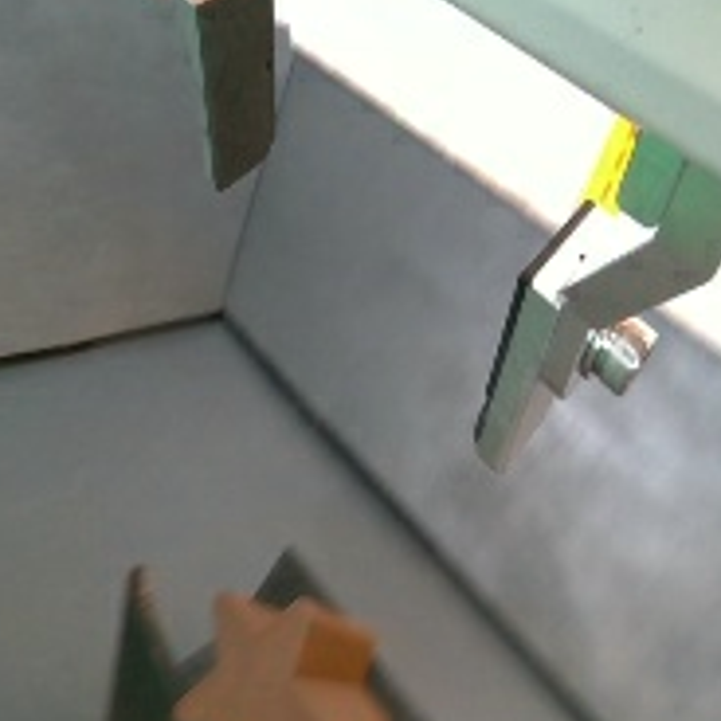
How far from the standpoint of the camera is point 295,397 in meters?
0.479

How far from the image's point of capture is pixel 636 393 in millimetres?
425

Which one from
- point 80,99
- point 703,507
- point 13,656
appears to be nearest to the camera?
point 13,656

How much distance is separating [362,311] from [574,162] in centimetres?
22.4

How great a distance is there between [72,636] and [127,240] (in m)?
0.245

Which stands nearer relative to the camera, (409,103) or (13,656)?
(13,656)

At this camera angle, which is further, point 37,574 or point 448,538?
point 448,538

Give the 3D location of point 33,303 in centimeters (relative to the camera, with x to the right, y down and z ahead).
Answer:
(-22.0, -2.9, 39.8)

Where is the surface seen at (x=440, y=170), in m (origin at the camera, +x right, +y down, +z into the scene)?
(0.066, -0.118, 0.524)

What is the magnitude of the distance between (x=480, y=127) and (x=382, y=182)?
117 mm

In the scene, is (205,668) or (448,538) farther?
(448,538)

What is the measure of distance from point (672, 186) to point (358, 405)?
0.378m

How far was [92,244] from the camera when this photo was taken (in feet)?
1.423

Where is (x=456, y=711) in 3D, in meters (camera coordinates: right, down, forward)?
(0.053, 0.146, 0.338)

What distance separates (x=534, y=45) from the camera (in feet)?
0.253

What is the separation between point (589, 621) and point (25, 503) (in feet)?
1.098

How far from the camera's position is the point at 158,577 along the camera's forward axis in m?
0.322

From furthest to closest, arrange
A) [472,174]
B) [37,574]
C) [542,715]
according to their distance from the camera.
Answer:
[472,174] → [542,715] → [37,574]

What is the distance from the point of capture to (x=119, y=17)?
47.0cm

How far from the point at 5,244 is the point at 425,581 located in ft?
1.055

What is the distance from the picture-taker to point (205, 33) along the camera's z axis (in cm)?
12.2

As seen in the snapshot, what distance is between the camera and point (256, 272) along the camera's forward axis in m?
0.525

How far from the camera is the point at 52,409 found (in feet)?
1.240
